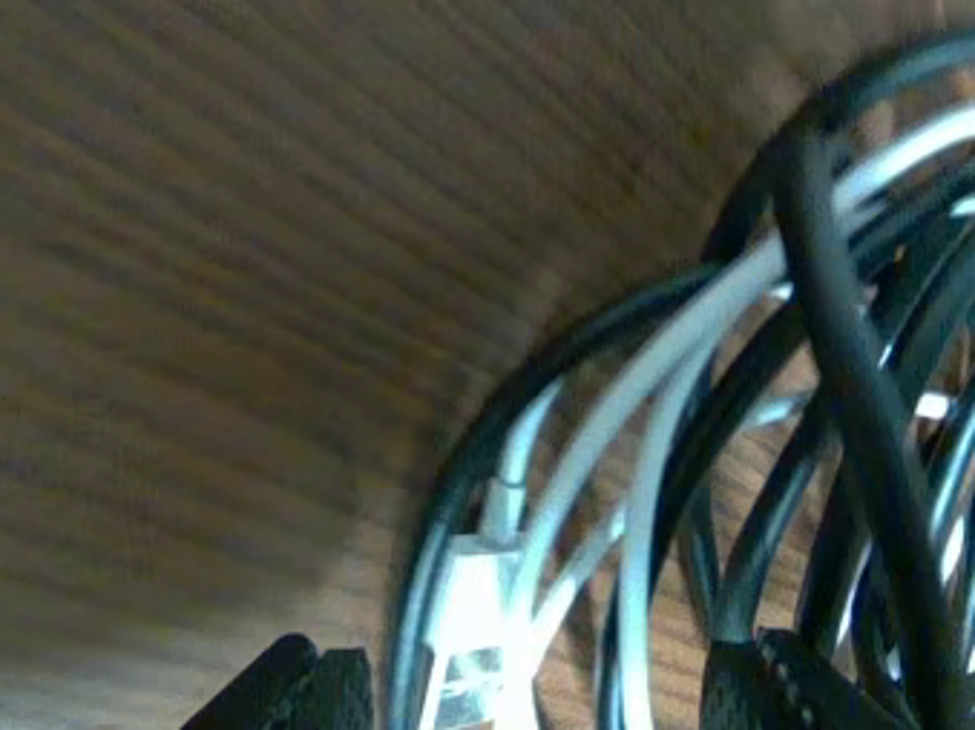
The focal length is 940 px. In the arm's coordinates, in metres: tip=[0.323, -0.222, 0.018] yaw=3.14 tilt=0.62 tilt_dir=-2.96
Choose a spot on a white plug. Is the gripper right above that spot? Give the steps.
White plug: pixel (464, 679)
Going straight down, the gripper lands at: (418, 586)
Error right in the picture: about 0.005 m
Error up in the picture: about -0.015 m
Picture right, in the arm's axes = (cos(yaw), sin(yaw)) = (cos(3.14), sin(3.14)) = (-1.000, 0.002)
Picture up, in the arm's axes = (-sin(yaw), cos(yaw)) = (-0.002, -1.000)
Move = error right * picture right + error up * picture up = 0.005 * (-1.000, 0.002) + (-0.015) * (-0.002, -1.000) = (-0.005, 0.015) m
New position = tip + move = (0.323, -0.222) + (-0.005, 0.015) = (0.318, -0.207) m
Distance to move = sqrt((-0.005)^2 + 0.015^2) = 0.016 m
Lined up (within 0.02 m)? 0.016 < 0.02, so yes
